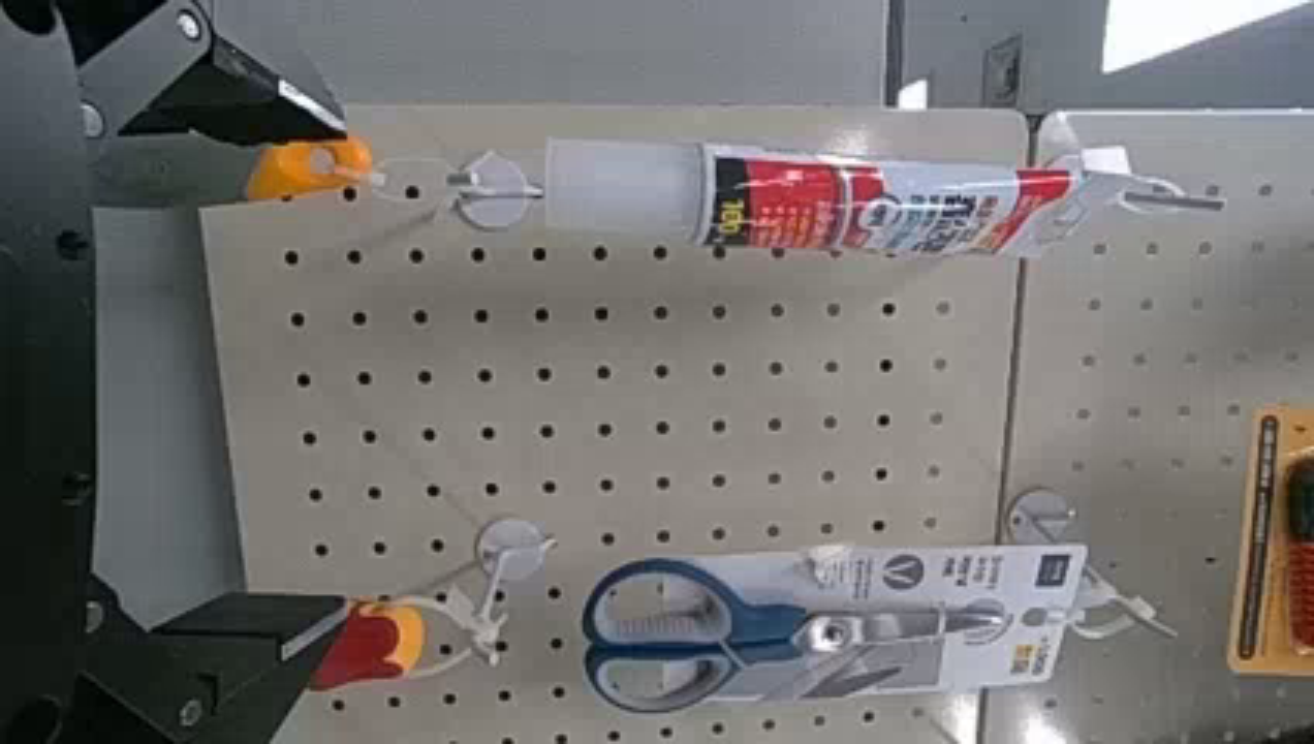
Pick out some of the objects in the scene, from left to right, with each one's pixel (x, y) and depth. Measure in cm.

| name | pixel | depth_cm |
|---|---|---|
| red and yellow handle | [376, 640] | 24.7 |
| beige pegboard | [398, 382] | 32.8 |
| blue scissors | [729, 633] | 26.3 |
| metal pegboard hook | [1036, 519] | 36.3 |
| beige pegboard | [1148, 345] | 35.8 |

